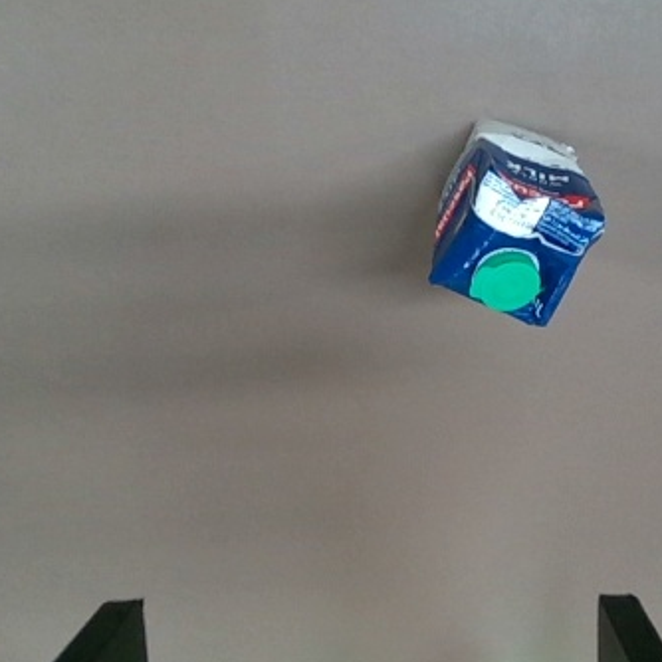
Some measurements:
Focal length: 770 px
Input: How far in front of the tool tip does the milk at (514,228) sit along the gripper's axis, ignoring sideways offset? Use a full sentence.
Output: Only counting the approach direction, the milk at (514,228) is forward of the fingertip plane by 209 mm.
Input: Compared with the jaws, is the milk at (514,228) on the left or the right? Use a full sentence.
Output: For alignment with the milk at (514,228), the direction of travel is right.
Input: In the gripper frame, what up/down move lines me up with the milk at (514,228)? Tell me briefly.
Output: Move 84 mm up.
